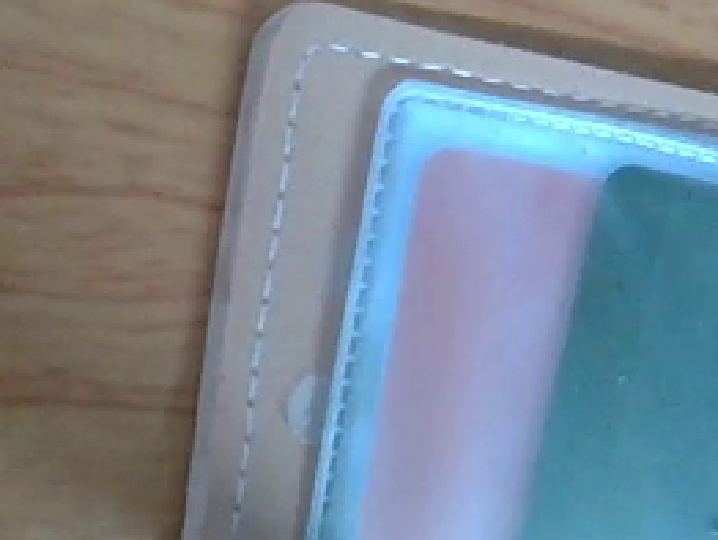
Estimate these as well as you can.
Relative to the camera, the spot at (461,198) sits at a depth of 99 mm.
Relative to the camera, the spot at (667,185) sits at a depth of 110 mm.
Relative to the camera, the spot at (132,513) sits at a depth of 90 mm.
